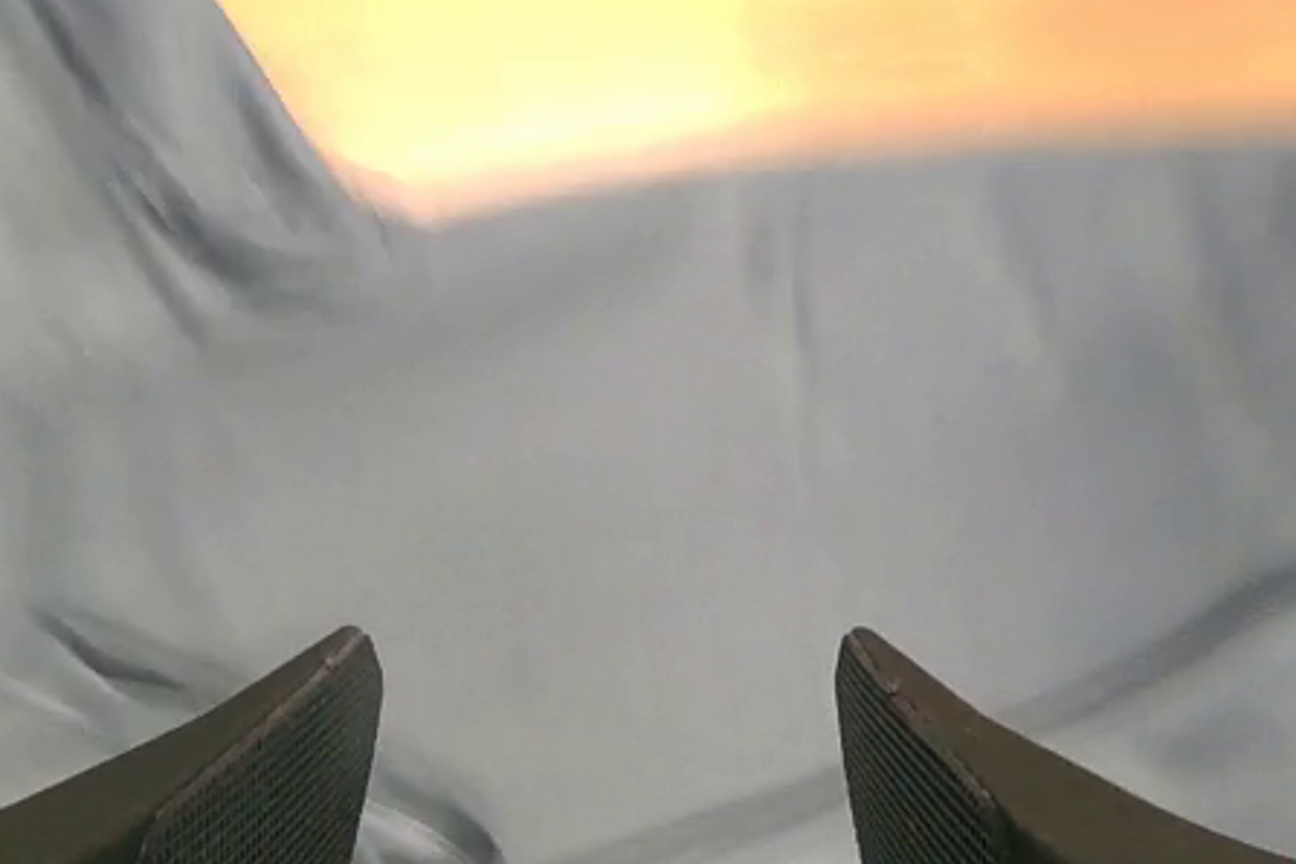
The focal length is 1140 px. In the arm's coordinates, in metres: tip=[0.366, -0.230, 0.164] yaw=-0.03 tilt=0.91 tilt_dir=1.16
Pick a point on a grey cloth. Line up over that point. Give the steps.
Grey cloth: pixel (102, 410)
Where the gripper would land: (367, 558)
Error right in the image ≈ -0.058 m
Error up in the image ≈ 0.035 m
Image right, in the arm's axes = (cos(yaw), sin(yaw)) = (cos(-0.03), sin(-0.03)) = (1.000, -0.030)
Image up, in the arm's axes = (-sin(yaw), cos(yaw)) = (0.030, 1.000)
Move = error right × image right + error up × image up = -0.058 × (1.000, -0.030) + 0.035 × (0.030, 1.000) = (-0.057, 0.037) m
New position = tip + move = (0.366, -0.230) + (-0.057, 0.037) = (0.309, -0.193) m
Distance to move = √((-0.057)² + 0.037²) = 0.068 m
Already lined up (within 0.02 m)? 0.068 ≥ 0.02, so no
